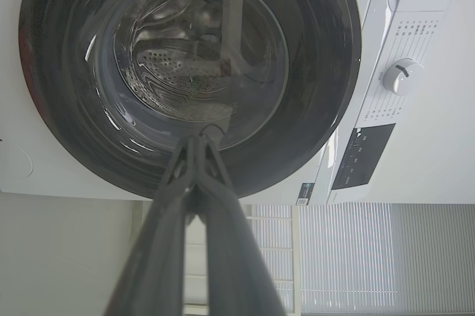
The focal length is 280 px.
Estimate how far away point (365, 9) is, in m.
0.383
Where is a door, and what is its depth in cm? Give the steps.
Pixel: (66, 101)
Opposite edges: (22, 65), (359, 65)
Apparent span = 359 - 22 = 337 px
Actual span ≈ 49.6 cm
Depth = focal length × actual span / apparent span = 280 × 49.6 / 337 = 41.2 cm
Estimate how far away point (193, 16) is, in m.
0.434
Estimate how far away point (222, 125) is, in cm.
51.5
